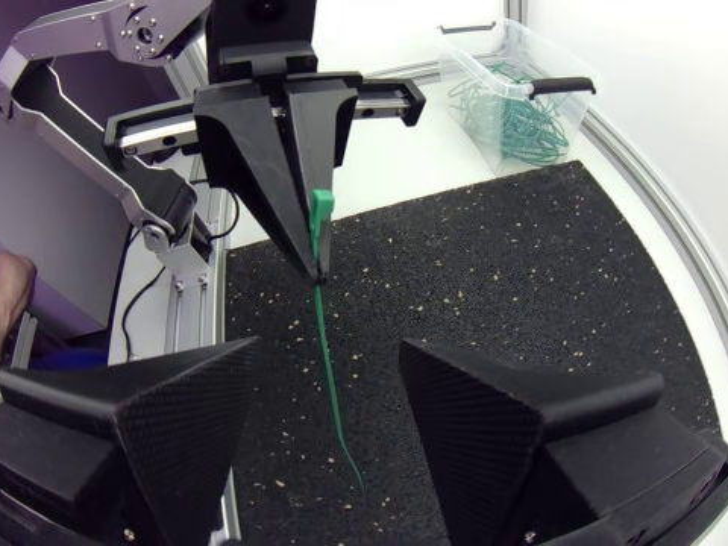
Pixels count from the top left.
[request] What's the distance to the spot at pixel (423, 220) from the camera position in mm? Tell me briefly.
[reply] Somewhere near 457 millimeters.
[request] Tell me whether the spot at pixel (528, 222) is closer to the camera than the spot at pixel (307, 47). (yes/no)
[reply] no
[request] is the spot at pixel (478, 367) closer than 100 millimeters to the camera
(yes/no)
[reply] yes
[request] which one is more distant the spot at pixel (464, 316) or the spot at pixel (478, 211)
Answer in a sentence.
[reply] The spot at pixel (478, 211) is deeper.
